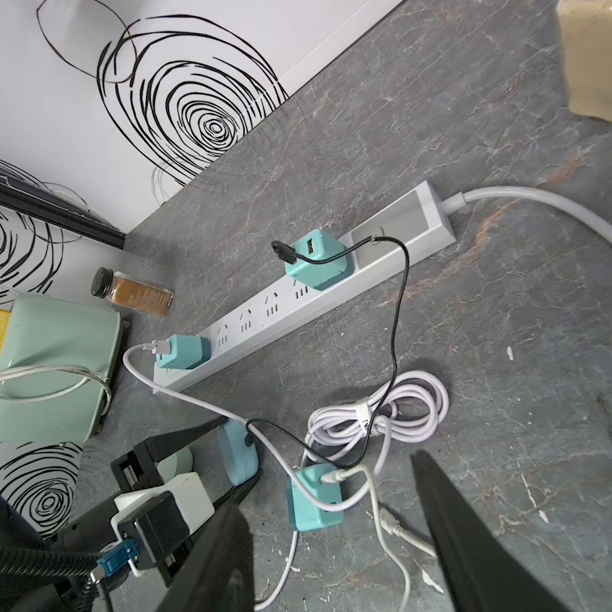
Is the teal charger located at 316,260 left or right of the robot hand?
left

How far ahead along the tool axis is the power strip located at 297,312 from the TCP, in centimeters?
25 cm

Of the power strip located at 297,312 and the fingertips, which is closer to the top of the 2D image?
the power strip located at 297,312

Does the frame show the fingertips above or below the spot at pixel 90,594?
above

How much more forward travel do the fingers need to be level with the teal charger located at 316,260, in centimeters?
21 cm

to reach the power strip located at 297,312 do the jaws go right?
no

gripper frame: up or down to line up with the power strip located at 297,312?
down

